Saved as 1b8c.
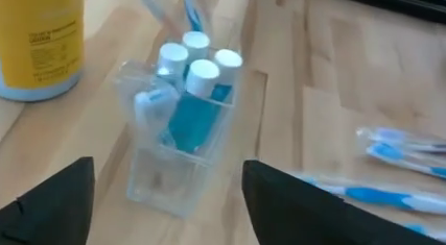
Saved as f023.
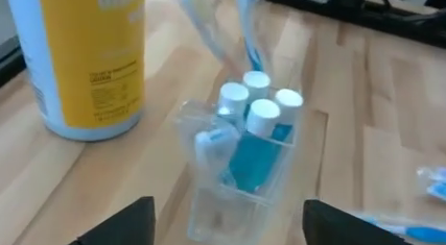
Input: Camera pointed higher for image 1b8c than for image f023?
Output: no
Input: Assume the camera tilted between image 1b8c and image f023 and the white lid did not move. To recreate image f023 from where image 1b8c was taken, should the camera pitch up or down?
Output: up
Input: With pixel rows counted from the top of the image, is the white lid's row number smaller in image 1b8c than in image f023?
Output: yes
